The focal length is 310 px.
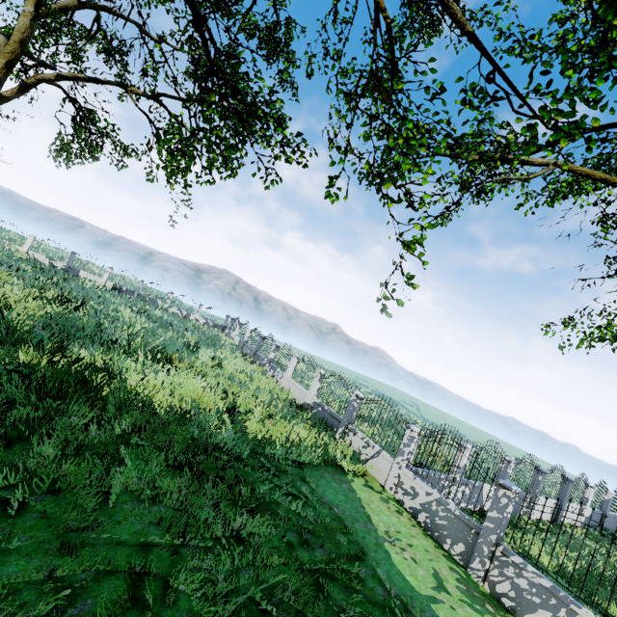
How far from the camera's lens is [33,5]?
63.4ft

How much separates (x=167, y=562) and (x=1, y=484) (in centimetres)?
263

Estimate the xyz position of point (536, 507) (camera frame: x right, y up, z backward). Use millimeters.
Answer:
(11132, -9720, -15062)

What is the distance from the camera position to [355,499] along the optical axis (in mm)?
8648

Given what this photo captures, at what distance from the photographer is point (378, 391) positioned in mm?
52375

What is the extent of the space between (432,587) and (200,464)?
5.45 meters

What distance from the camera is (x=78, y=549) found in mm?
3975

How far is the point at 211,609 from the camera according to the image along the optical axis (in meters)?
3.93

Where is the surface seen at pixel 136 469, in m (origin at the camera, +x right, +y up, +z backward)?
(-3.20, -2.99, -5.74)

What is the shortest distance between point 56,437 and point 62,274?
85.9ft

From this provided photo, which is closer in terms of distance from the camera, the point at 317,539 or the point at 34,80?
the point at 317,539

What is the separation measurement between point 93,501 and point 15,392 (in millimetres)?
3741

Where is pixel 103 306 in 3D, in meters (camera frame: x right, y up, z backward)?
(-12.30, 0.14, -18.52)

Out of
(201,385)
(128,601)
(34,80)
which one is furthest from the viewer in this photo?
(34,80)

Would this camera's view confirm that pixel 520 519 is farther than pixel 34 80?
No

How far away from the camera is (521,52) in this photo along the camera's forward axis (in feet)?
56.8

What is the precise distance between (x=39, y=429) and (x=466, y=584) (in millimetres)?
9521

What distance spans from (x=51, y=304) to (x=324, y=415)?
1299 cm

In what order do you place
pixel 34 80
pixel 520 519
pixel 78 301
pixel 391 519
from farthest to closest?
pixel 34 80
pixel 78 301
pixel 520 519
pixel 391 519

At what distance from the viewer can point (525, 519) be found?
570 inches

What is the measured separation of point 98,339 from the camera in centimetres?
1124

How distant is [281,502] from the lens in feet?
22.6

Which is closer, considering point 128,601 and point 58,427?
point 128,601
